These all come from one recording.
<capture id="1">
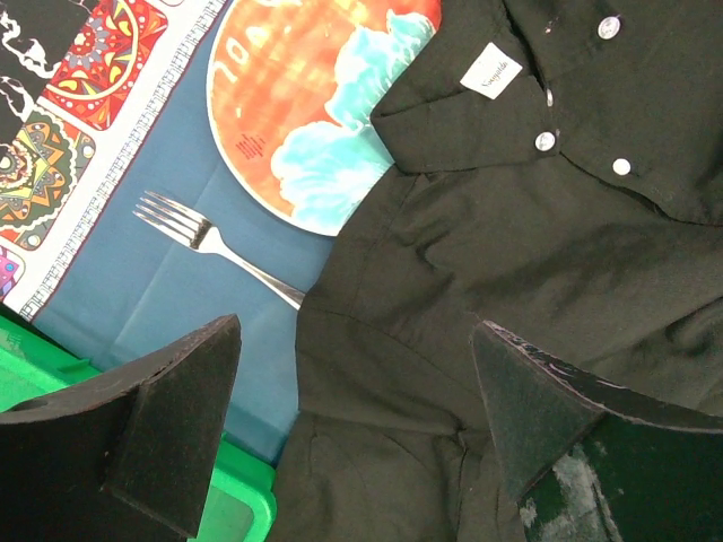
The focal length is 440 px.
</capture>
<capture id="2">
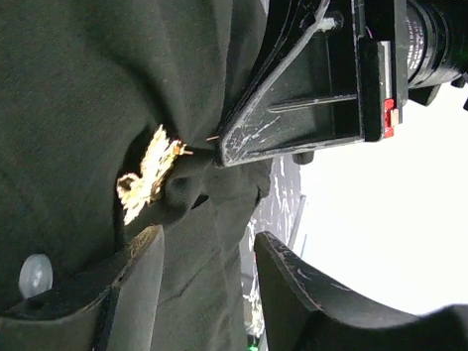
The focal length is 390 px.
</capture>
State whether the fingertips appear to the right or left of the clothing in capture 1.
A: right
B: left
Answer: B: left
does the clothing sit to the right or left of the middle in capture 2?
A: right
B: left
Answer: B: left
